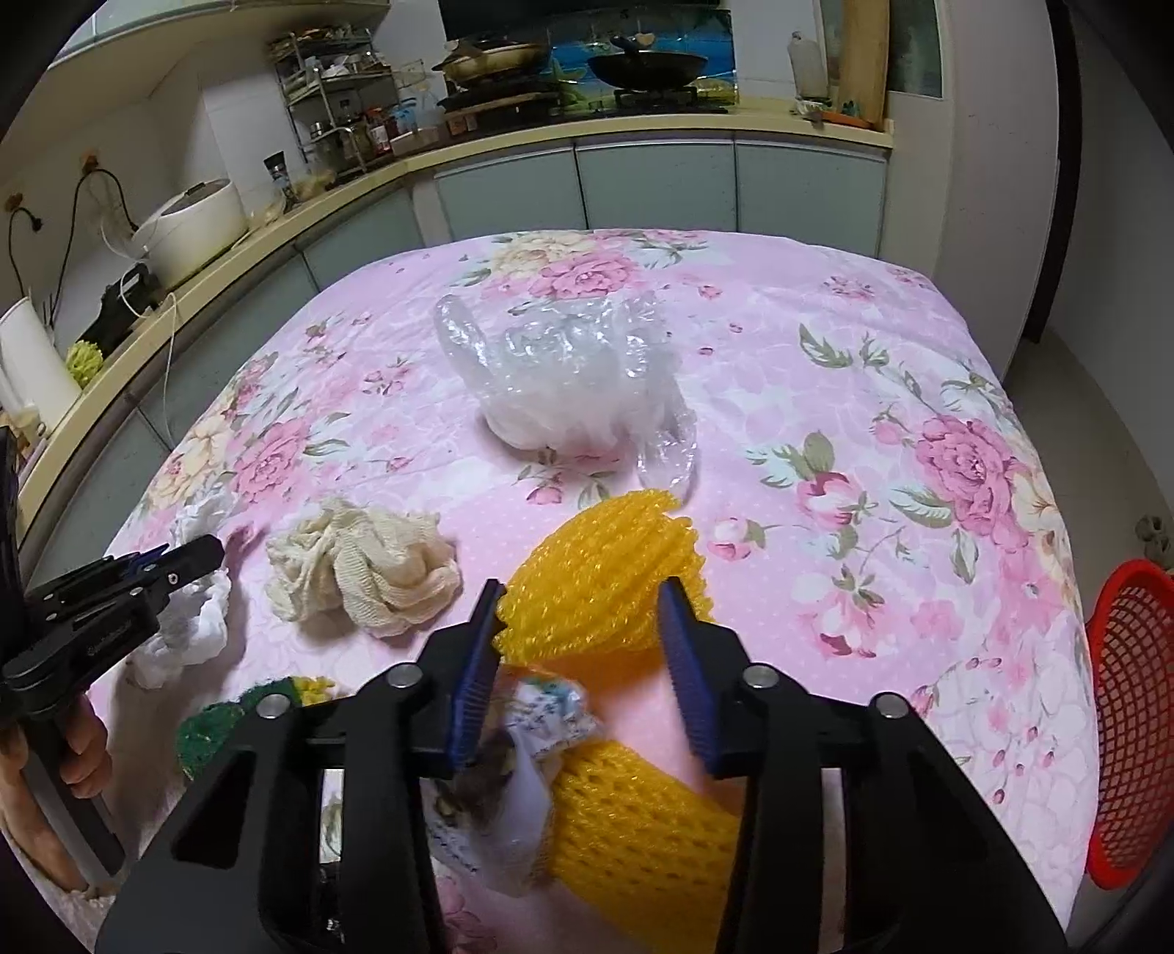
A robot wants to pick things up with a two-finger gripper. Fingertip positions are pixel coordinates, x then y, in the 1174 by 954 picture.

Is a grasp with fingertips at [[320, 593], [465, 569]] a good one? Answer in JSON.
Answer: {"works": false, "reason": "finger_hits_object"}

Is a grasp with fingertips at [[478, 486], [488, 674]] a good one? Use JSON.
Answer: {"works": false, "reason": "misses"}

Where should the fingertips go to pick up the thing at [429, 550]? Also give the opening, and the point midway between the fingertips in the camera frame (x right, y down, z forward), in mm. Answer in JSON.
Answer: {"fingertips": [[345, 683], [362, 503]], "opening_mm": 84, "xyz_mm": [-92, 40, 160]}

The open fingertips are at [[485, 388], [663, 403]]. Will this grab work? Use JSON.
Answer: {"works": false, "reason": "finger_hits_object"}

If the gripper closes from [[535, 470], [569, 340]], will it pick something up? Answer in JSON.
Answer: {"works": true}

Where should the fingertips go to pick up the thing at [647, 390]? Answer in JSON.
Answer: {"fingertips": [[481, 425], [679, 354]]}

